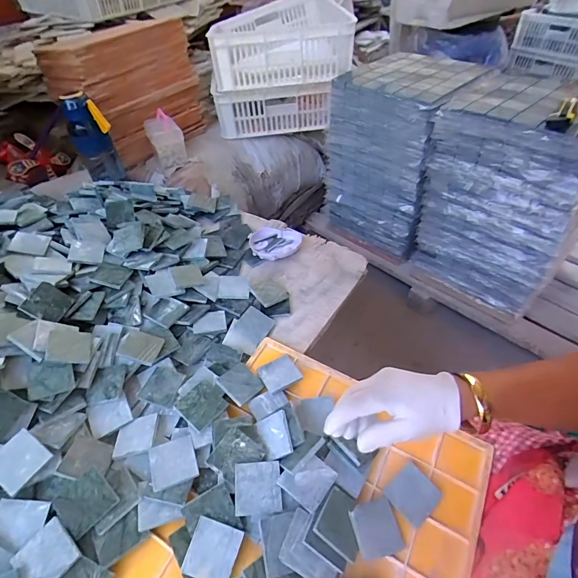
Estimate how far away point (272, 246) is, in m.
0.684
